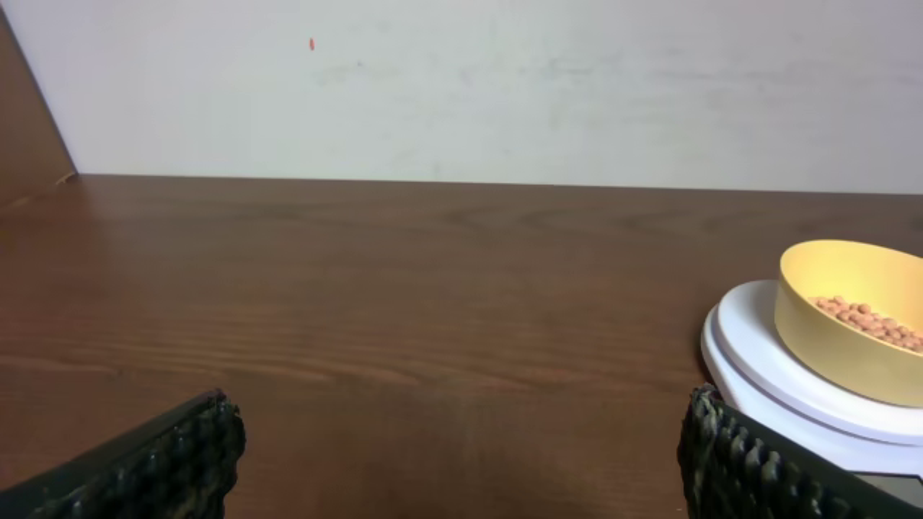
[request] Which way is the scale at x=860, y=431, left or right of the gripper jaws?
[reply] Hmm, right.
[request] how far from the small round pale yellow bowl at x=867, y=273 are the gripper tips right now
[reply] That's about 0.353 metres.
[request] Based on the hand-eye camera, up or down to aim at the scale?
[reply] Down.
